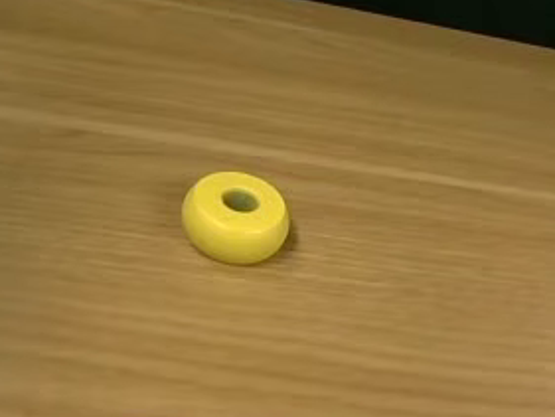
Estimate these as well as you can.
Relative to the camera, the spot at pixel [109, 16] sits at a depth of 20.0 inches.
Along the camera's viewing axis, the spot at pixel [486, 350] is 13.4 inches out.
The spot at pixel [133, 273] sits 12.9 inches from the camera.
